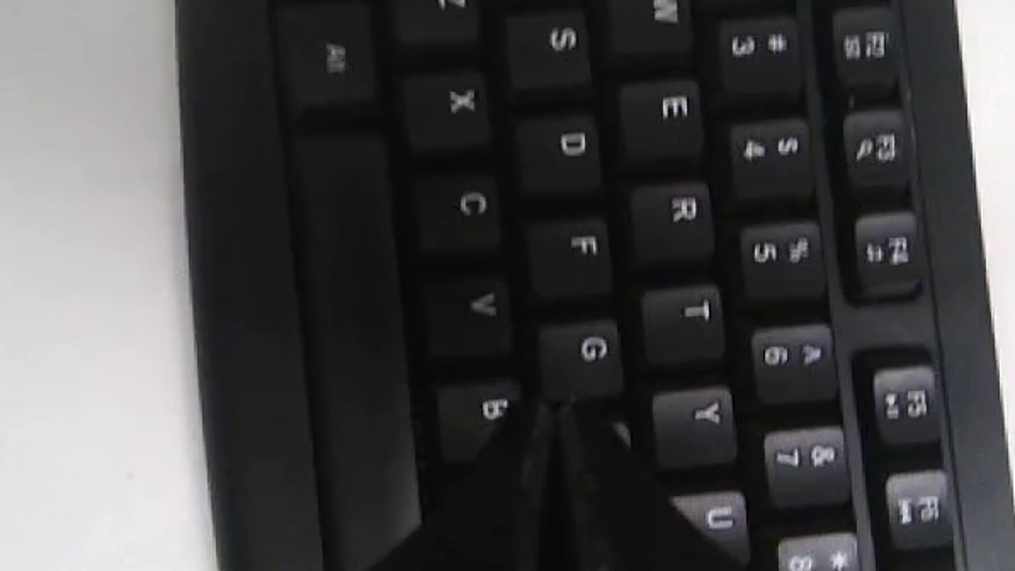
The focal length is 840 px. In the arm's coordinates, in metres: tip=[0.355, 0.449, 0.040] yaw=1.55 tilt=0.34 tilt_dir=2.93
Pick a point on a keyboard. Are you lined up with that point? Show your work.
Keyboard: at (629, 153)
Where the gripper would land: (537, 457)
Offset right in the image: about 0.015 m
Offset up in the image: about 0.054 m
Image right, in the arm's axes = (cos(yaw), sin(yaw)) = (cos(1.55), sin(1.55)) = (0.021, 1.000)
Image up, in the arm's axes = (-sin(yaw), cos(yaw)) = (-1.000, 0.021)
Move = offset right * image right + offset up * image up = 0.015 * (0.021, 1.000) + 0.054 * (-1.000, 0.021) = (-0.054, 0.016) m
New position = tip + move = (0.355, 0.449) + (-0.054, 0.016) = (0.301, 0.465) m
Distance to move = sqrt((-0.054)^2 + 0.016^2) = 0.056 m
Lined up (within 0.02 m)? 0.056 >= 0.02, so no
